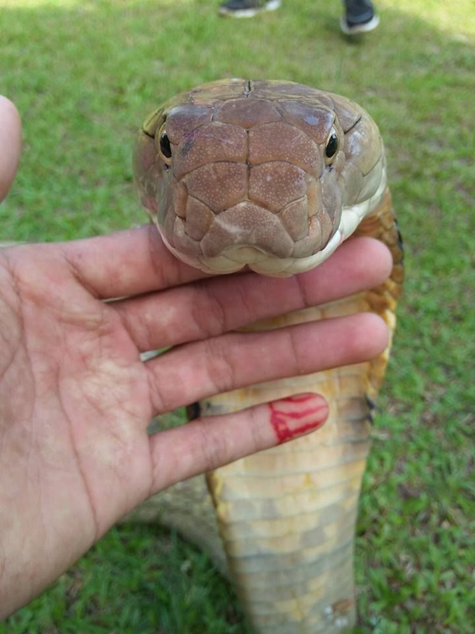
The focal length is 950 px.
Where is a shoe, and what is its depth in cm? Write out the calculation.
Location: (358, 26)
Opposite edges: (340, 27), (379, 22)
Apparent size = √((379 − 340)² + (27 − 22)²) = 39 px
Physical size ≈ 11.0 cm
Depth = focal length × physical size / apparent size = 950 × 11.0 / 39 = 267.9 cm
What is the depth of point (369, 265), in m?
1.08
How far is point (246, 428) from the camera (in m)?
1.06
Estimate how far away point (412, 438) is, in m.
1.45
